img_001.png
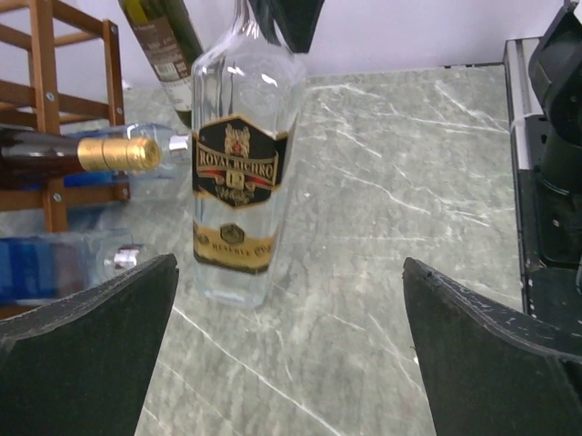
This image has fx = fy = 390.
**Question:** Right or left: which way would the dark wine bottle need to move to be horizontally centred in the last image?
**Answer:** right

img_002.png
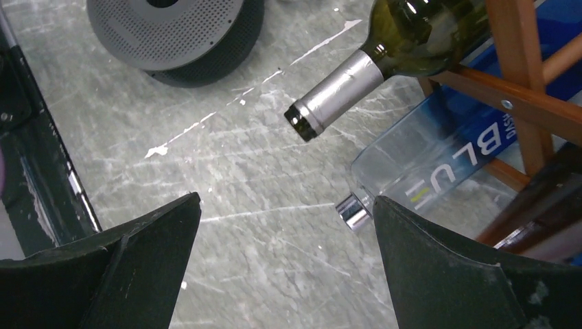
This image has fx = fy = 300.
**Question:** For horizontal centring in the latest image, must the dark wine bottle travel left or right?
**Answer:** left

